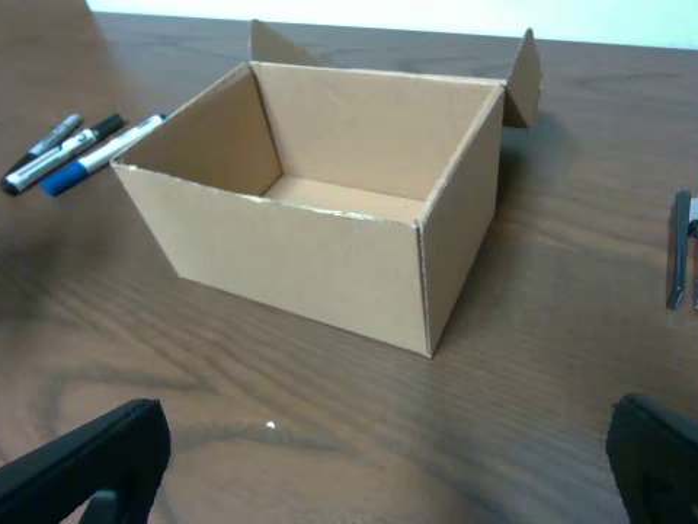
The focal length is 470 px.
### Which one is farther, camera-wise: point 134,53 or point 467,440?
1. point 134,53
2. point 467,440
1.

### From this vantage point, how far off is point 86,409?
1. 10.9 inches
2. 6.5 inches
3. 18.3 inches
4. 30.6 inches
1.

### Compared with point 582,31, is point 25,470 farther from the camera?
1. No
2. Yes
1.

### Estimate how far point 582,31 lies from point 131,494 in the physical scene.
1. 24.2 inches
2. 11.3 inches
1.

